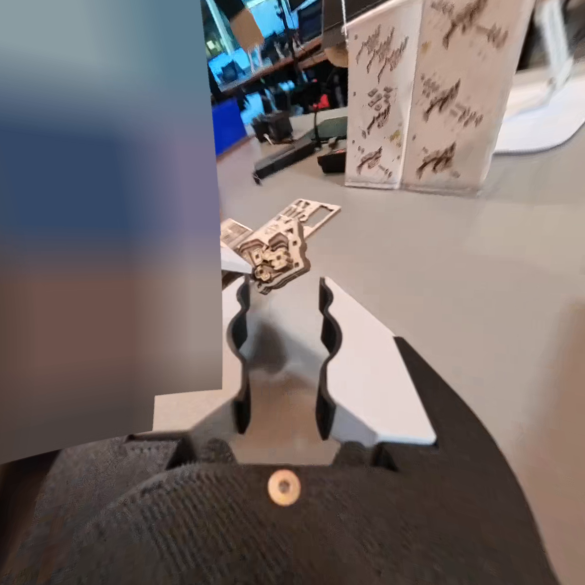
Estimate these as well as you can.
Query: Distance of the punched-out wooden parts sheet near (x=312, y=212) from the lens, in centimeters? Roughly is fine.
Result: 38
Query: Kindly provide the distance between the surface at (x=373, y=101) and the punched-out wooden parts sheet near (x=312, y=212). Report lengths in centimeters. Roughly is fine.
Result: 14
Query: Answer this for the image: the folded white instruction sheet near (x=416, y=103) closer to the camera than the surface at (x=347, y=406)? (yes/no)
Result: no
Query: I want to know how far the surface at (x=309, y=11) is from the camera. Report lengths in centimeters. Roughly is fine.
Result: 218
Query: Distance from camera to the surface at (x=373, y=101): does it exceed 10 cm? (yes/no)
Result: yes
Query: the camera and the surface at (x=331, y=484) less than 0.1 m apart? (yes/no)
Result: yes
